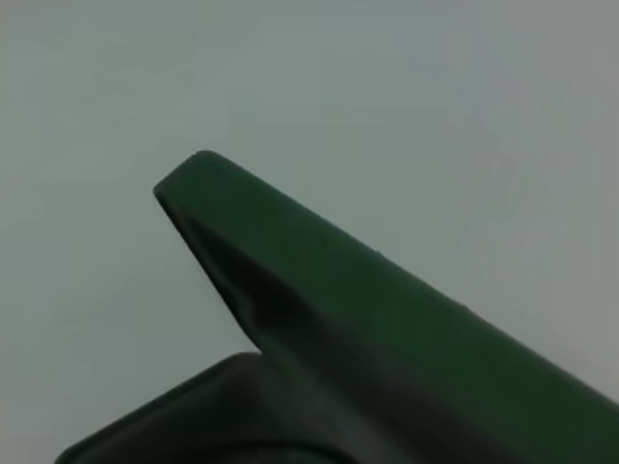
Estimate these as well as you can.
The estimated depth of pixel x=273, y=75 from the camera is 44.2 cm.
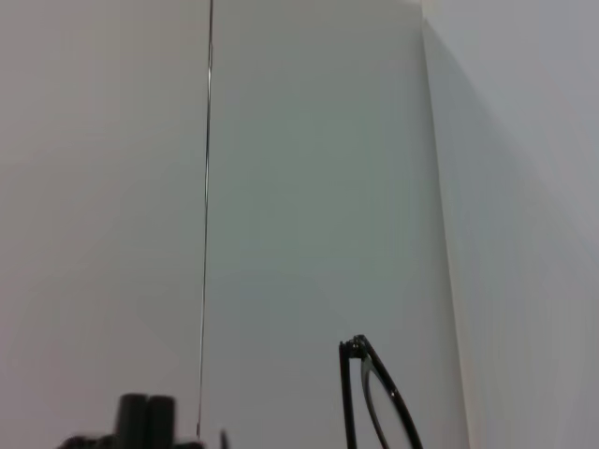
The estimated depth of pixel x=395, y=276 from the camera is 79.2 cm.
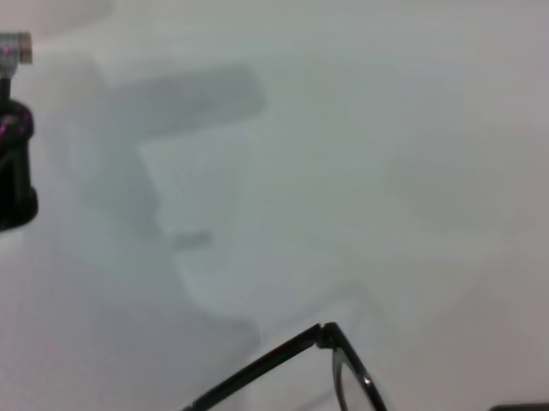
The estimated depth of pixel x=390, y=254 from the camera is 29.4 cm.
